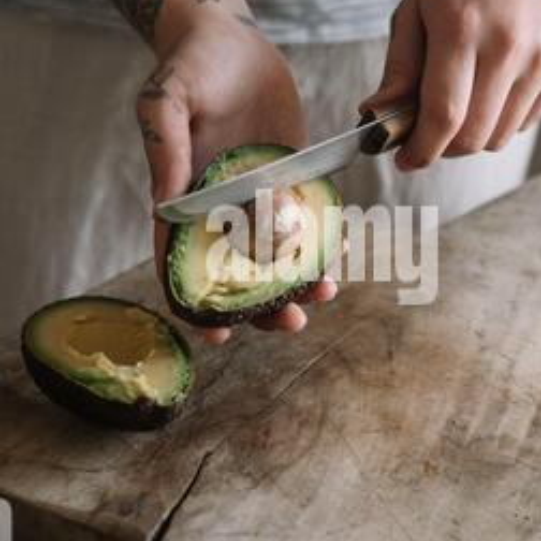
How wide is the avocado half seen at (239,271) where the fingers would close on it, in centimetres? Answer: ~8.2 cm
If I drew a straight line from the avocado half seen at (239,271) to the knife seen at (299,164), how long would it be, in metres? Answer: ~0.069 m
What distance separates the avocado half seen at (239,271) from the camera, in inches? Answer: ~54.5 in
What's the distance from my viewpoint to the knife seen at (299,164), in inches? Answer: ~53.7 in
